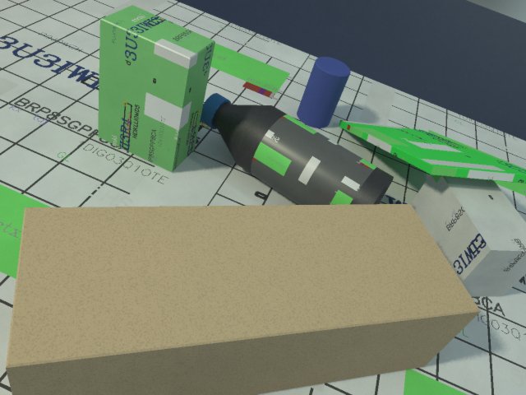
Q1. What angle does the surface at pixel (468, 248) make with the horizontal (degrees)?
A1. 90

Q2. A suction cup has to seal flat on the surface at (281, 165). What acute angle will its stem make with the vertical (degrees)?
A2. 72

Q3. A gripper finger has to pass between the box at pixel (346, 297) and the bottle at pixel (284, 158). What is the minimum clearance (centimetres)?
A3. 1.3

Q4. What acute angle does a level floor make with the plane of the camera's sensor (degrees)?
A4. 49

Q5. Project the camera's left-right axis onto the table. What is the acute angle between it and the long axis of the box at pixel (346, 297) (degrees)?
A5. 15

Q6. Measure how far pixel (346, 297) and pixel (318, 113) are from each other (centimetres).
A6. 27.9

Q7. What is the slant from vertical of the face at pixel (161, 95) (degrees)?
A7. 0

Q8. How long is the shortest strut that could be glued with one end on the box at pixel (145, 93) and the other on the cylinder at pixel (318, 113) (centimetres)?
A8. 13.9

